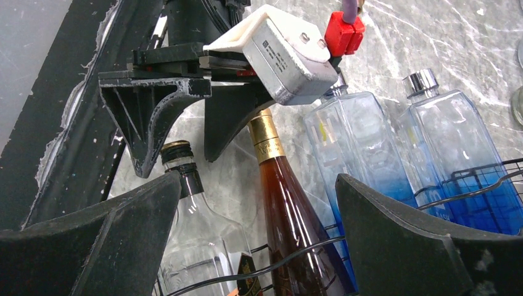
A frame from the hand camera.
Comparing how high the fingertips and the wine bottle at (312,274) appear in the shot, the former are higher.
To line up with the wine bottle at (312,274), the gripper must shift right.
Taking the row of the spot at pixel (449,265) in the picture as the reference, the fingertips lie above it.
